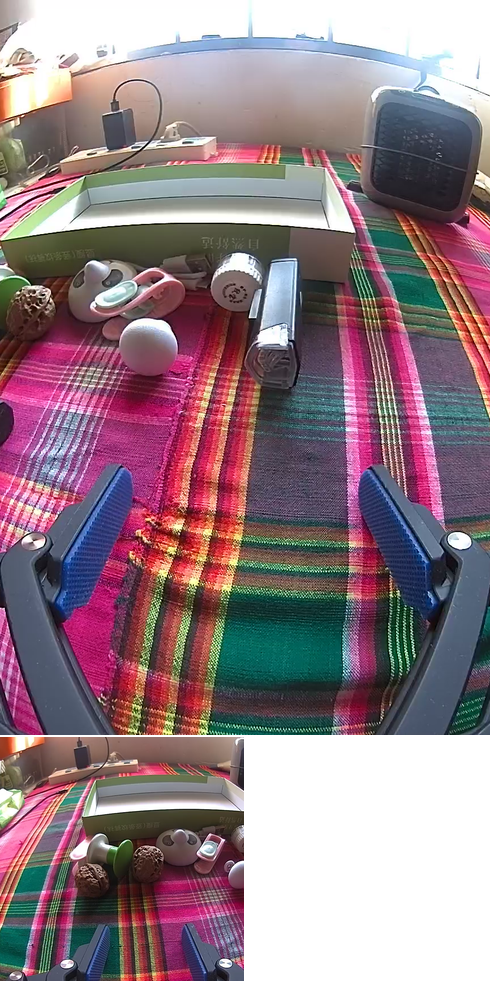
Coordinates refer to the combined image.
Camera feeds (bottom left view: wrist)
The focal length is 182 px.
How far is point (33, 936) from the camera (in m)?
0.123
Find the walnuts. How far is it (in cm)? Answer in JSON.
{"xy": [92, 880], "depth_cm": 13.4}
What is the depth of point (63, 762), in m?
0.499
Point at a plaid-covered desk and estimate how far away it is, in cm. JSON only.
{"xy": [145, 906], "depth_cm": 14.2}
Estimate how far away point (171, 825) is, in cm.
18.9
